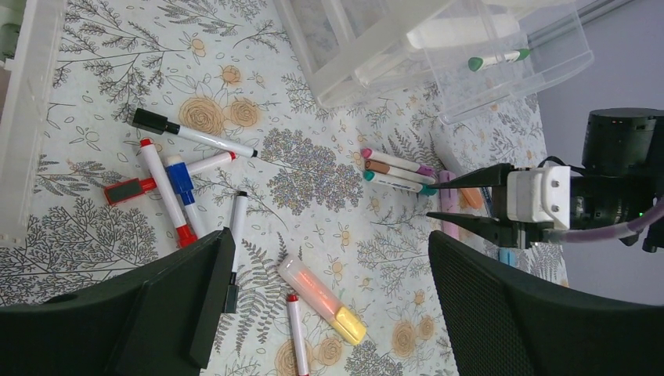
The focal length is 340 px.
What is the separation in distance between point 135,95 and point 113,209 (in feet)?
0.311

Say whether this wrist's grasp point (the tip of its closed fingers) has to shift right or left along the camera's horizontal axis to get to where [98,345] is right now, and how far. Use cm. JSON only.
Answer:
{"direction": "left", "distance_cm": 4.3}

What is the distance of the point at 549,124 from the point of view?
0.794 meters

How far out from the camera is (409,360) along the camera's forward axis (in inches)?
15.53

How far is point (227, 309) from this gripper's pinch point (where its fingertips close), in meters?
0.170

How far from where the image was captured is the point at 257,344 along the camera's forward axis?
0.294 meters

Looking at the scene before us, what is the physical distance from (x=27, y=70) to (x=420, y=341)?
432 millimetres

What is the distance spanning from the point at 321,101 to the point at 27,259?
0.285 meters

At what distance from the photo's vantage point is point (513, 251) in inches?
22.67

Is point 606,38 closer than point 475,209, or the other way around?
point 475,209

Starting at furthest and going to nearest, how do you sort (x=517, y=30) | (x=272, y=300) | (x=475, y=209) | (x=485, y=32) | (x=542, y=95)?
(x=542, y=95) > (x=475, y=209) > (x=517, y=30) > (x=485, y=32) > (x=272, y=300)

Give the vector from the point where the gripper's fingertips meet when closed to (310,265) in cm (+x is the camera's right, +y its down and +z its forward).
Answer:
(-2.1, 5.5, 19.0)

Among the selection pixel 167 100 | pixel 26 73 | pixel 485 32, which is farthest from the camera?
pixel 485 32

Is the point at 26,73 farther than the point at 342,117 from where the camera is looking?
No

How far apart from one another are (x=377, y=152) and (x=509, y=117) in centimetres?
39.6

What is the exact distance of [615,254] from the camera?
685 mm

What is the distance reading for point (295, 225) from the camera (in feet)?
1.108

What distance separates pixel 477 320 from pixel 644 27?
0.890 meters

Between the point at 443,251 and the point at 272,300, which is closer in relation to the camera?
the point at 443,251

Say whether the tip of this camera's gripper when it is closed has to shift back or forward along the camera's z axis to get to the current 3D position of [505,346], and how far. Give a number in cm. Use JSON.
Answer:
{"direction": "back", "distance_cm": 6.7}

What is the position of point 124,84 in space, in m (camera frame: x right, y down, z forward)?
(-0.169, -0.087, 0.269)

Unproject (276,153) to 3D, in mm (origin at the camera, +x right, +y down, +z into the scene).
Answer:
(-57, -39, 339)

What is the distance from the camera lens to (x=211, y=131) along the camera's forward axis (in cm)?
30.4

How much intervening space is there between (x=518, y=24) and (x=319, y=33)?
271mm

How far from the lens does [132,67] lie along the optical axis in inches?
10.80

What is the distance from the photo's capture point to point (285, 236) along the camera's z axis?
1.077ft

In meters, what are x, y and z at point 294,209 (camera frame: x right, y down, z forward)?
(-0.040, 0.018, 0.340)
